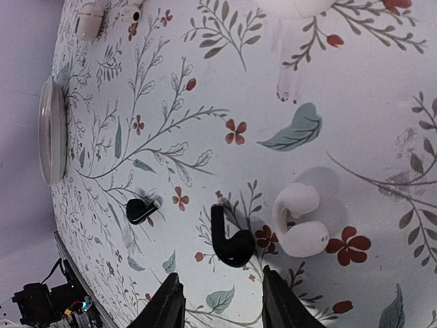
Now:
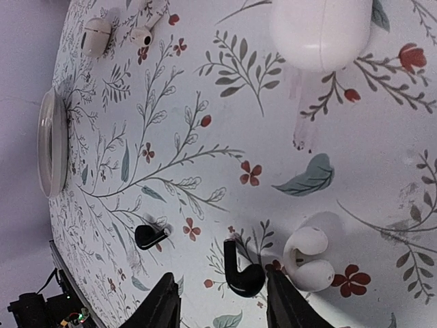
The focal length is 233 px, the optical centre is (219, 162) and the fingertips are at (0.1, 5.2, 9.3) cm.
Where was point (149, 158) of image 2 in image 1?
[139, 131]
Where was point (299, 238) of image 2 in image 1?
[287, 195]
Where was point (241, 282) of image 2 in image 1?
[229, 249]
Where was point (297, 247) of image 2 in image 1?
[286, 206]
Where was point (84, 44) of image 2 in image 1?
[78, 28]
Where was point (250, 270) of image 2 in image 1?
[238, 236]
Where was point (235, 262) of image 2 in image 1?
[223, 229]
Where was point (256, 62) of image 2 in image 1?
[237, 21]
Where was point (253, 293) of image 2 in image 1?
[243, 262]
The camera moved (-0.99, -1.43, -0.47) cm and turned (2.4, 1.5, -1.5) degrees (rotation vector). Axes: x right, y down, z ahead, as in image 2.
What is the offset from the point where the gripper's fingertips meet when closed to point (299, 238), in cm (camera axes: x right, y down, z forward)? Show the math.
Match in image 1: (287, 195)
Lens distortion: too large to triangulate
Estimated depth: about 8.7 cm
Right of the camera: about 3.2 cm
Down from the camera: about 3.0 cm
Offset = (right, down, depth) - fingertips = (3.2, 3.0, 8.7) - (0.1, 5.2, 9.3) = (3.1, -2.2, -0.6) cm
Between the fingers? no
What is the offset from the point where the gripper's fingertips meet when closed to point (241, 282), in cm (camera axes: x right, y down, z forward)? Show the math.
Match in image 1: (229, 249)
Lens distortion: too large to triangulate
Estimated depth: about 10.1 cm
Right of the camera: about 1.1 cm
Down from the camera: about 5.7 cm
Offset = (right, down, depth) - fingertips = (1.1, 5.7, 10.1) - (0.1, 5.2, 9.3) = (1.0, 0.5, 0.8) cm
Between the fingers? yes
